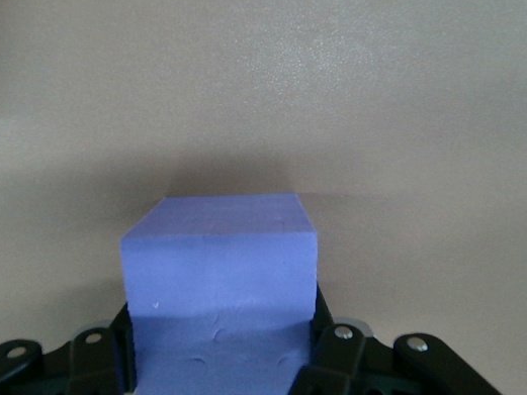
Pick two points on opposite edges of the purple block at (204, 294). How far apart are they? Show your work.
Physical size ≈ 5.6 cm
Edge pixels: (126, 294), (315, 294)
Apparent size = 315 - 126 = 189 px
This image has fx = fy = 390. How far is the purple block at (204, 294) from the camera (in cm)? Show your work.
Distance = focal length * physical size / apparent size = 390 * 5.6 / 189 = 11.6 cm
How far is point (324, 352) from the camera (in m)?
0.104
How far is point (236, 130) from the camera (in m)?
0.172
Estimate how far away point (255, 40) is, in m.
0.169
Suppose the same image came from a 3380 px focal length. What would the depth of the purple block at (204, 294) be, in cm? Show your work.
Distance = focal length * physical size / apparent size = 3380 * 5.6 / 189 = 100.1 cm
